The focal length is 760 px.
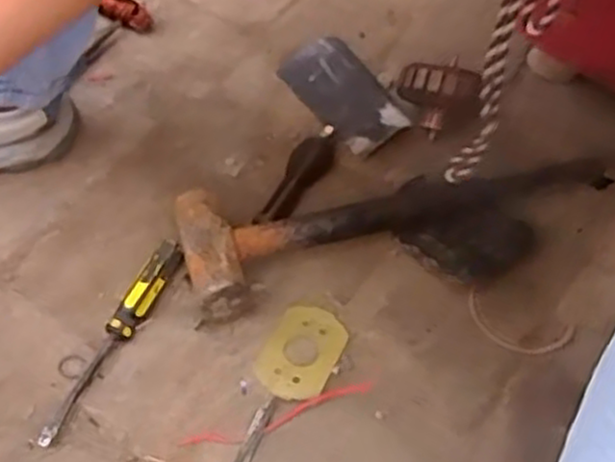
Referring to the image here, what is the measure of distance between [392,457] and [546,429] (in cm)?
10.1

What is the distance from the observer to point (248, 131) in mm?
669

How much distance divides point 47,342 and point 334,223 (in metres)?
0.223

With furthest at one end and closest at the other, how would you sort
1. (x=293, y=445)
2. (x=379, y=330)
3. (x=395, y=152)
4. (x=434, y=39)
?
1. (x=434, y=39)
2. (x=395, y=152)
3. (x=379, y=330)
4. (x=293, y=445)

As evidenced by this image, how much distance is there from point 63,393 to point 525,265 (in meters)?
0.348

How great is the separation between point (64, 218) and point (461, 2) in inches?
17.25

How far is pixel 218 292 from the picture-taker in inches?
19.98

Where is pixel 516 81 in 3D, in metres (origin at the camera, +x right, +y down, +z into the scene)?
(0.191, -0.138, 0.715)

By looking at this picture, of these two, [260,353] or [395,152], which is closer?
[260,353]

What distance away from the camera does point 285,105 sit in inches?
27.17

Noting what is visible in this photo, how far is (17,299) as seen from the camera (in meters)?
0.554

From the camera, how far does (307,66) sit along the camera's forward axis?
0.699 m

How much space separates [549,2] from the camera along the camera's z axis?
28.4 cm

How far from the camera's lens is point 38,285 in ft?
1.843

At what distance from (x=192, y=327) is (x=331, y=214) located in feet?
0.427

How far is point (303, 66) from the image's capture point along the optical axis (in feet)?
2.294

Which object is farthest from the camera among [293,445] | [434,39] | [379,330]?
[434,39]

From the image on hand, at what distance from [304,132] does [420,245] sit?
16.1 cm

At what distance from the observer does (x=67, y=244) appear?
0.582 metres

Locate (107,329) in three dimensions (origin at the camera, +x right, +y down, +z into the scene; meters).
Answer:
(-0.139, 0.068, 0.522)

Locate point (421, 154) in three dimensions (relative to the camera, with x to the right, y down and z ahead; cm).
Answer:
(9.4, -6.4, 64.6)

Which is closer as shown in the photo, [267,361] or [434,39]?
[267,361]

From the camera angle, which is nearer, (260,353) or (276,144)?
(260,353)
